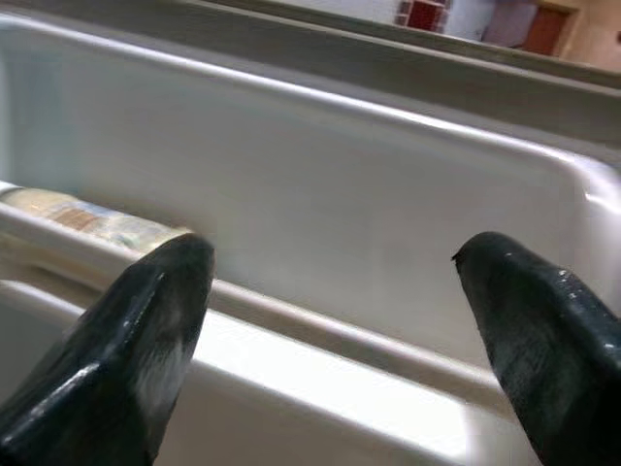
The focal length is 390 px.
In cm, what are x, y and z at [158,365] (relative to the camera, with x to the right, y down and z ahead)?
(-2.7, 2.5, 7.1)

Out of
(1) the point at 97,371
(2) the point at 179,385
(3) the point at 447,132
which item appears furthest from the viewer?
(3) the point at 447,132

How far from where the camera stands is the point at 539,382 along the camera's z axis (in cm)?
7.1

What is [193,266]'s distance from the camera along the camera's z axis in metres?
0.086

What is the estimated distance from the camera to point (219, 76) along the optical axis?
0.209 metres

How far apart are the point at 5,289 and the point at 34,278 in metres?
0.012

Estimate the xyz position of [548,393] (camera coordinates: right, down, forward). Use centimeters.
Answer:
(4.2, 2.9, 6.9)

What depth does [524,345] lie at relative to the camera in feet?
0.244

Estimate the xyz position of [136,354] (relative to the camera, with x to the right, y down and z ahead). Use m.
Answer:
(-0.028, 0.020, 0.063)

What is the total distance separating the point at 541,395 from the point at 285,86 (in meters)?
0.175

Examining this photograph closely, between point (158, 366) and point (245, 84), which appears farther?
point (245, 84)

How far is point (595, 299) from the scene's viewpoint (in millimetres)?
67

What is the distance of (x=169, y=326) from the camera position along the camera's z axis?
73 mm

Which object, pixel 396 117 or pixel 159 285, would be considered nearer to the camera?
pixel 159 285

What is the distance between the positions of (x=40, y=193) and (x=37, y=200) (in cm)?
1.2

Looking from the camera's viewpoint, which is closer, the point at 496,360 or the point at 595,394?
the point at 595,394

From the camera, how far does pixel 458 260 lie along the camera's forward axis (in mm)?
104

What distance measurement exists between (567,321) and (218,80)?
196 mm

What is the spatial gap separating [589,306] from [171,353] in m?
0.075

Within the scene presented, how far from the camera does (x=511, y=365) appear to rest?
78 mm

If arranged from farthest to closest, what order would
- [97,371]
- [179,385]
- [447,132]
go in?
[447,132]
[179,385]
[97,371]

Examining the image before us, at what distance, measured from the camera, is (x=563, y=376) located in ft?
0.213

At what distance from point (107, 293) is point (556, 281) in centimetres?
8.1
